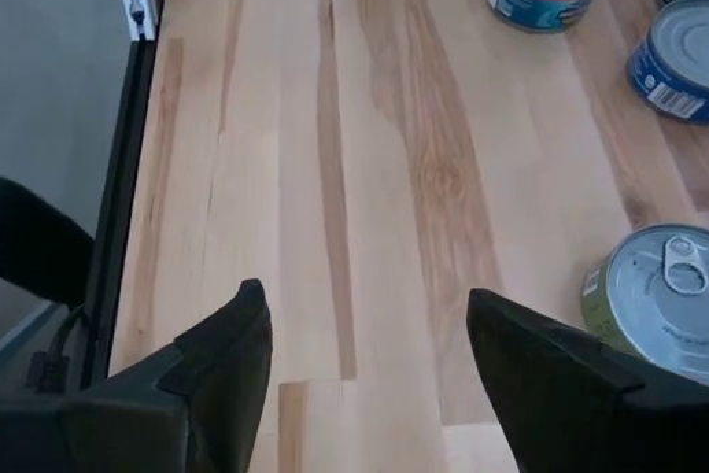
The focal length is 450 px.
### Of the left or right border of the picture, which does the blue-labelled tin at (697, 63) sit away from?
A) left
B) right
A

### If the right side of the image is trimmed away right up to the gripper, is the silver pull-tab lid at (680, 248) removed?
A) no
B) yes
B

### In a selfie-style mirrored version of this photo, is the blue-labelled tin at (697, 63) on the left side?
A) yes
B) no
A

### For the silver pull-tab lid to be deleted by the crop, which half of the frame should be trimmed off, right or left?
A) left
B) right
B

